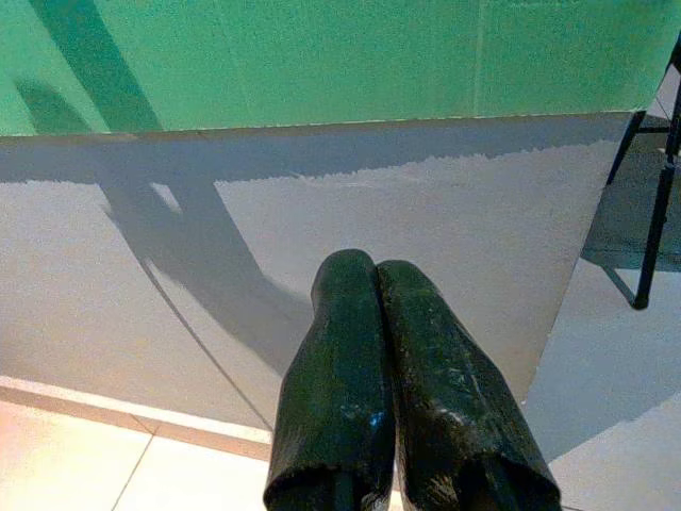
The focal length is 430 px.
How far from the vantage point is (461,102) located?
0.206 m

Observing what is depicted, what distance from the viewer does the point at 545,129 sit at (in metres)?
0.211

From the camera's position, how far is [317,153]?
0.256 meters

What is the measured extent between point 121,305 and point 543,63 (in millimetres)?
458

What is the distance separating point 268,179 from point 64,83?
0.132 meters

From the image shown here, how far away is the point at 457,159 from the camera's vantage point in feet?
0.772

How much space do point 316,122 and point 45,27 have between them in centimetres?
15.5

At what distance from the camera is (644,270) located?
2.681ft

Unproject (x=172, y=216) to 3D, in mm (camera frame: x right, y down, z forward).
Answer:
(-133, -30, 336)

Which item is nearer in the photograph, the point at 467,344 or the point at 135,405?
the point at 467,344

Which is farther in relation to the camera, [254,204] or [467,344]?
[254,204]

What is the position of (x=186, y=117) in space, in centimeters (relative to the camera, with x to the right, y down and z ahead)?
(-9.1, -8.1, 25.0)

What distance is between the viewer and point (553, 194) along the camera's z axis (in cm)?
23.6

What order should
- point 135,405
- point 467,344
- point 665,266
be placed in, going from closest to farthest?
1. point 467,344
2. point 135,405
3. point 665,266

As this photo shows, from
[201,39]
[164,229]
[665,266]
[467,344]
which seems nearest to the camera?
[467,344]

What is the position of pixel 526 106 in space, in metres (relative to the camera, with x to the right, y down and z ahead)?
(0.087, -0.069, 0.200)

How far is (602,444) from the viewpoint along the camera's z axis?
0.697m

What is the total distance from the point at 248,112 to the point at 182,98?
40 mm

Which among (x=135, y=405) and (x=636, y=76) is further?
(x=135, y=405)

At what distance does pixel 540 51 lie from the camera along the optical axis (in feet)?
0.597

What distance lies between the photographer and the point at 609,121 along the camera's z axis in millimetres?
199

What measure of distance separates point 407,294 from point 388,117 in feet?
0.536
